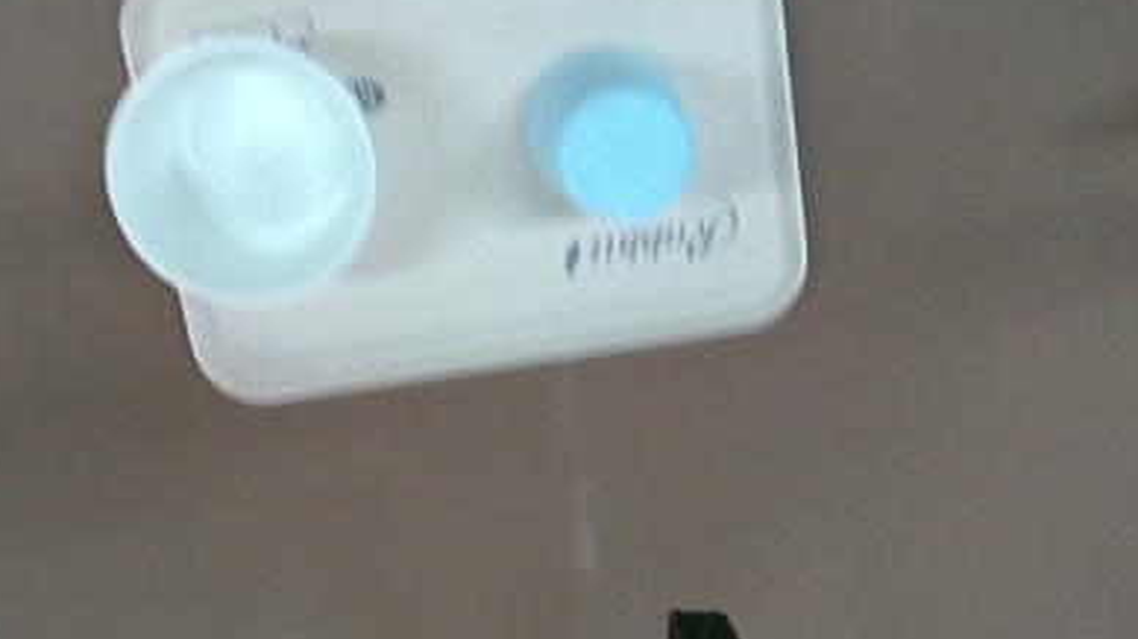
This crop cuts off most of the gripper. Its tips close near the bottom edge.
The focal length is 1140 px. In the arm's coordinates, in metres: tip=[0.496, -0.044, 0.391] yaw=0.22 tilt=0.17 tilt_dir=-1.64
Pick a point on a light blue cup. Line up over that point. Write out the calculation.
Light blue cup: pixel (605, 118)
Going straight down, the gripper lands at: (427, 129)
Gap right in the image ≈ 0.074 m
Gap up in the image ≈ 0.019 m
Image right, in the arm's axes = (cos(yaw), sin(yaw)) = (cos(0.22), sin(0.22)) = (0.976, 0.218)
Image up, in the arm's axes = (-sin(yaw), cos(yaw)) = (-0.218, 0.976)
Move = gap right · image right + gap up · image up = 0.074 · (0.976, 0.218) + 0.019 · (-0.218, 0.976) = (0.068, 0.035) m
New position = tip + move = (0.496, -0.044) + (0.068, 0.035) = (0.564, -0.009) m
Length of the move = √(0.068² + 0.035²) = 0.076 m
Lined up before moving (within 0.02 m)? 0.076 ≥ 0.02, so no
